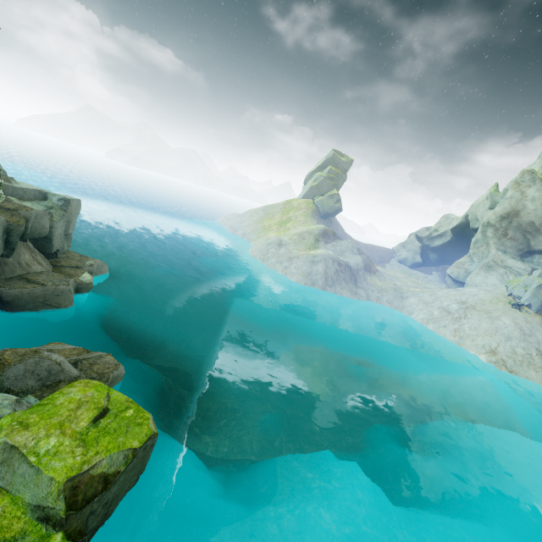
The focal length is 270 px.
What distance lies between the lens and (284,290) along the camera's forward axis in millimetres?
37688

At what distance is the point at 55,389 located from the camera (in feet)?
33.1

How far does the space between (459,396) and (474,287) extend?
21624 millimetres

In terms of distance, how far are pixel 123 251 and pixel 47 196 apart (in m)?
30.6

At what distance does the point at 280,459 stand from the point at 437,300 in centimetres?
3618

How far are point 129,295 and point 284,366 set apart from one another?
20494 mm

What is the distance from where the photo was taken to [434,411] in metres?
26.5

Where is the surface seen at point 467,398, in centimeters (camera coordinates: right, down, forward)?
(2073, 1342, 2853)

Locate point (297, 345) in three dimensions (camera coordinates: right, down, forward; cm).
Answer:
(319, 886, 3241)

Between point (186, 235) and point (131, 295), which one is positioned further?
point (186, 235)

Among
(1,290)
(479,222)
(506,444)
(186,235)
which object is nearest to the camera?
(1,290)

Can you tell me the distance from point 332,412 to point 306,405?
2637 millimetres

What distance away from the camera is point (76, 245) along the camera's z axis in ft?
153

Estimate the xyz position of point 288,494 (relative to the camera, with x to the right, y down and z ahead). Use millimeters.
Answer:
(777, 9991, 12133)

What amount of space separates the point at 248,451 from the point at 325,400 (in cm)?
1238

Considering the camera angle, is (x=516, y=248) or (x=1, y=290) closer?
(x=1, y=290)

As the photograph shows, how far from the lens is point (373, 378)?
28984mm

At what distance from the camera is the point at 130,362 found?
18609mm

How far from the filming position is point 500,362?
31094 mm

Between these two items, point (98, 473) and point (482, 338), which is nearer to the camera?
point (98, 473)

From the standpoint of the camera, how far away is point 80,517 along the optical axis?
6324 millimetres

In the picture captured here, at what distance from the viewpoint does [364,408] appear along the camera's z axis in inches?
993

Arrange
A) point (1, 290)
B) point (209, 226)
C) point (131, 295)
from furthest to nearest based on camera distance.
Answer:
point (209, 226)
point (131, 295)
point (1, 290)
